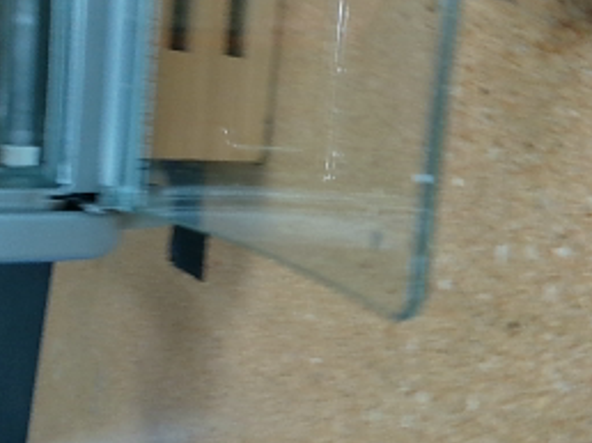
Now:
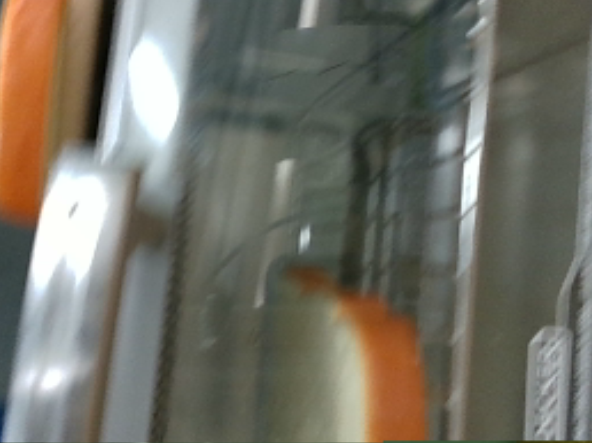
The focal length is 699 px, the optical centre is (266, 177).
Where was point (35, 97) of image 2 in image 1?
out of view
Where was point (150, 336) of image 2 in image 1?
out of view
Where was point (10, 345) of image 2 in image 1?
out of view
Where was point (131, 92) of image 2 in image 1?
out of view
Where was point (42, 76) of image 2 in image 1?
out of view
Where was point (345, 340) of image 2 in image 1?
out of view
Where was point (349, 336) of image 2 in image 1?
out of view
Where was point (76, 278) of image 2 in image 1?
out of view
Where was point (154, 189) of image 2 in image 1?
out of view
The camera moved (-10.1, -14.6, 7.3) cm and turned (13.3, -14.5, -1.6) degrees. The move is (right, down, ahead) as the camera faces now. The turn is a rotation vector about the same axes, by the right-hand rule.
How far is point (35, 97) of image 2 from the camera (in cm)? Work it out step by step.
Same point in image 1: out of view, so can't triangulate
Depth ≈ 25.7 cm
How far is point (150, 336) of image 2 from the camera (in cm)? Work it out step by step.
Same point in image 1: out of view, so can't triangulate
Depth ≈ 21.1 cm
